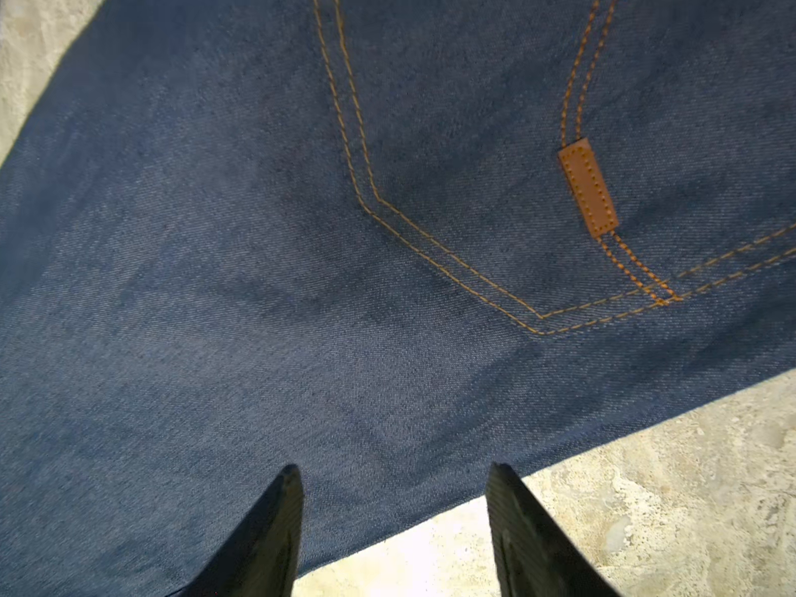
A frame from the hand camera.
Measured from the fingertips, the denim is 13 cm away.
